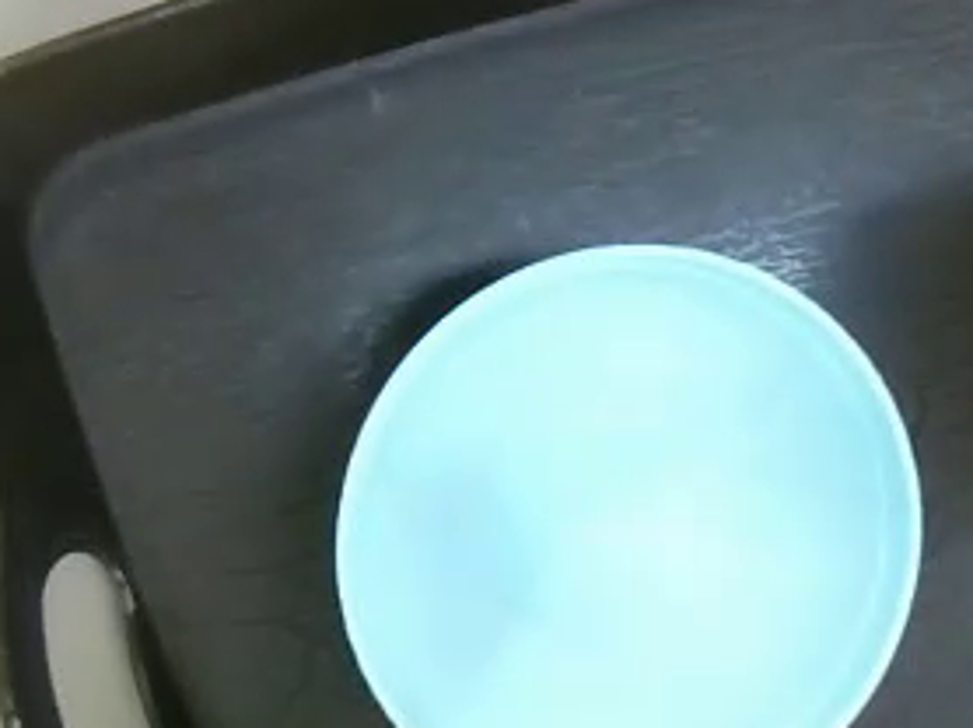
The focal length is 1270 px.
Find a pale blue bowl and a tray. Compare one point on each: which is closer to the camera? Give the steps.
Pale blue bowl: pixel (628, 516), depth: about 26.6 cm
Tray: pixel (855, 64), depth: about 29.4 cm
Comparison: 26.6 < 29.4
Closer: pale blue bowl
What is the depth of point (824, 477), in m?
0.263
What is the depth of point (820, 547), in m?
0.268
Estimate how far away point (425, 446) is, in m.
0.238
